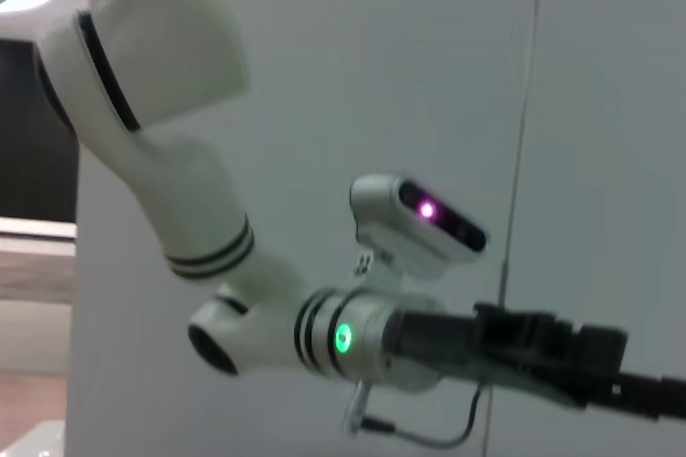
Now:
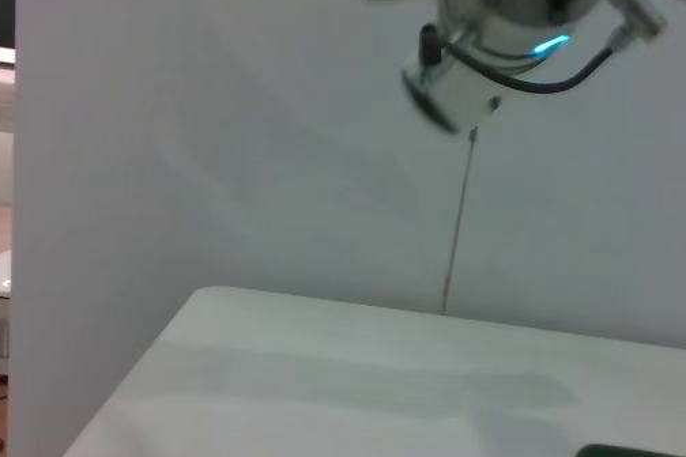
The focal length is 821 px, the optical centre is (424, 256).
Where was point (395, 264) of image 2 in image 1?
[433, 428]
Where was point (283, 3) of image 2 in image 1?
[320, 192]
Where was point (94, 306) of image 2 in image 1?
out of view
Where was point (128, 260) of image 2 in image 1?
[176, 438]
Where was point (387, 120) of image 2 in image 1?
[419, 290]
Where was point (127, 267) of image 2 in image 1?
[175, 445]
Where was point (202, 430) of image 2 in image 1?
out of view
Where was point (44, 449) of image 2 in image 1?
out of view
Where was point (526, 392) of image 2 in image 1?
out of view
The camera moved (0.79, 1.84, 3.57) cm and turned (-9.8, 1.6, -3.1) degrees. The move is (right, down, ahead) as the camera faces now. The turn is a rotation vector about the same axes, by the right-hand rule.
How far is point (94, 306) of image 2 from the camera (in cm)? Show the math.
Match in image 1: out of view, so can't triangulate
Depth ≈ 72.5 cm
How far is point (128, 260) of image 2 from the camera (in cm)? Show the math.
Match in image 1: (176, 438)
Lens distortion: small
Corrected for the turn = (176, 438) rotated by (9.8, -1.6, 3.1) degrees = (151, 282)
Parallax in x = 151 - 128 = 23 px
Pixels from centre = 151 - 424 = -273 px
Depth = (focal length × move right - pixels from centre × move ahead) / parallax = (821 × 0.79 - (-273) × 3.57) / 23 = (648.59 - (-974.61)) / 23 = 1623.2 / 23 = 70.6 cm
